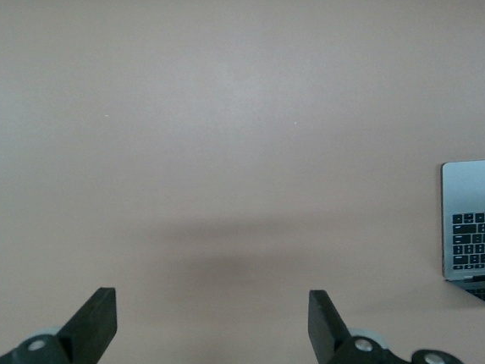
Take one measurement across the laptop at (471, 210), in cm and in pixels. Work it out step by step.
Physical span ≈ 23.0 cm
Edges: (471, 161), (471, 293)
Span in the image = 293 - 161 = 132 px
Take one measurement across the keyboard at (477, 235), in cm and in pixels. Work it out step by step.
Physical span ≈ 10.0 cm
Edges: (477, 212), (478, 268)
Span in the image = √((478 - 477)² + (268 - 212)²) = 56 px
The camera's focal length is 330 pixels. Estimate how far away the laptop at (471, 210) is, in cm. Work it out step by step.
Distance = focal length · physical span / span in the image = 330 · 23.0 / 132 = 57.5 cm
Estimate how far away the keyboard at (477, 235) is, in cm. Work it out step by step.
Distance = focal length · physical span / span in the image = 330 · 10.0 / 56 = 58.9 cm
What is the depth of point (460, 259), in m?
0.574
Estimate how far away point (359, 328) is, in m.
0.592
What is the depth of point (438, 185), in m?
0.572
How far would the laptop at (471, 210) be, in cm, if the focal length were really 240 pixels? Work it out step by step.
Distance = focal length · physical span / span in the image = 240 · 23.0 / 132 = 41.8 cm
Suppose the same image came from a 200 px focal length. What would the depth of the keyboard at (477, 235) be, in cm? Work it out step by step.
Distance = focal length · physical span / span in the image = 200 · 10.0 / 56 = 35.7 cm
